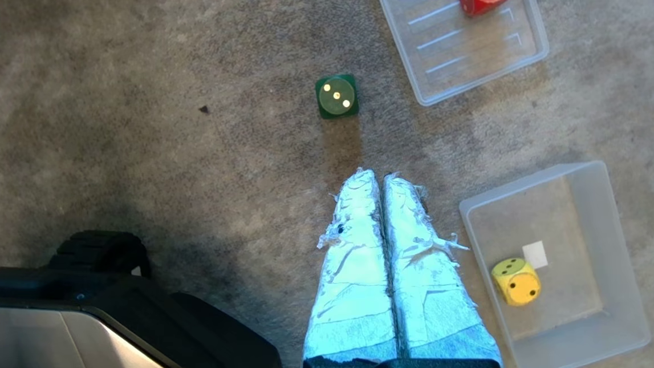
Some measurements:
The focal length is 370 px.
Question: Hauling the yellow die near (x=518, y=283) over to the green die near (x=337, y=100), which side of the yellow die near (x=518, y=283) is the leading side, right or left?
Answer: left

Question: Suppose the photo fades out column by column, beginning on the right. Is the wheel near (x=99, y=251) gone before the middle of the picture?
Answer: no

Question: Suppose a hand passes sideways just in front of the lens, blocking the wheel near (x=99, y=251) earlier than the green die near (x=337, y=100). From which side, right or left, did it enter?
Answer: left

